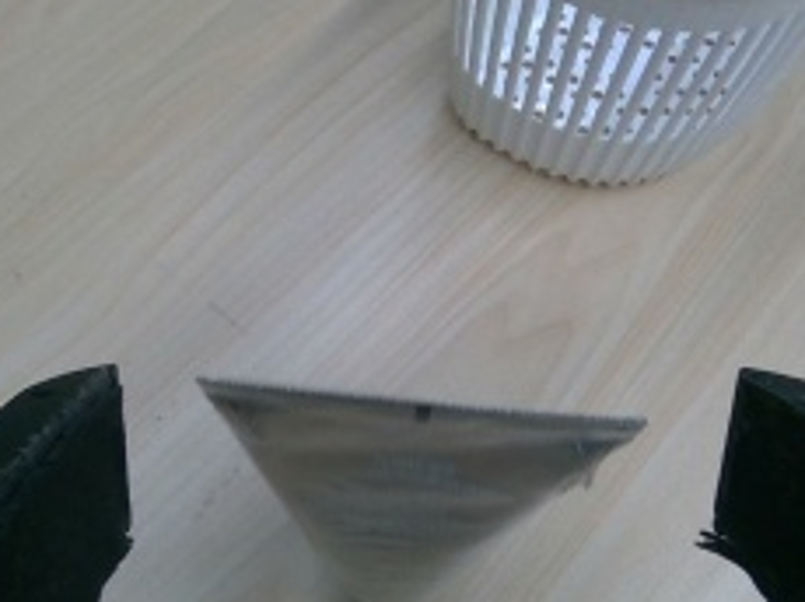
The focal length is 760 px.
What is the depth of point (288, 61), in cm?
31.2
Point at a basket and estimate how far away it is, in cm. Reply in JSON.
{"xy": [631, 40], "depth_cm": 21.2}
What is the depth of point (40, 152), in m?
0.295
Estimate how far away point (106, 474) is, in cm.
9.1
